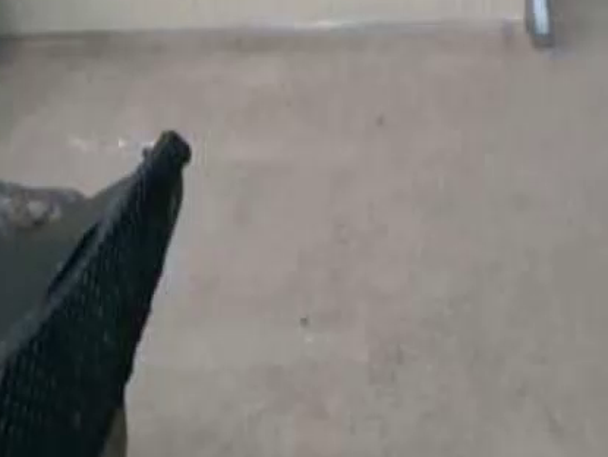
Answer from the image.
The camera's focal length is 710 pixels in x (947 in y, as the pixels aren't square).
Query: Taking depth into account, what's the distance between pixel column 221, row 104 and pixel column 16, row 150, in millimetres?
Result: 332 mm.
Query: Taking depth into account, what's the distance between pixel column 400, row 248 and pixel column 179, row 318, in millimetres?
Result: 279 mm.
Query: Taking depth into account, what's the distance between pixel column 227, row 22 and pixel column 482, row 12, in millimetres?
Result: 549 mm.
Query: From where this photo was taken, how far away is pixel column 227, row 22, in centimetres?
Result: 158.1 cm.
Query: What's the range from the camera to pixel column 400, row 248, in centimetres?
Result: 93.2 cm.
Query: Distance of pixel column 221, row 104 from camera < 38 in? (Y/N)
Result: N.
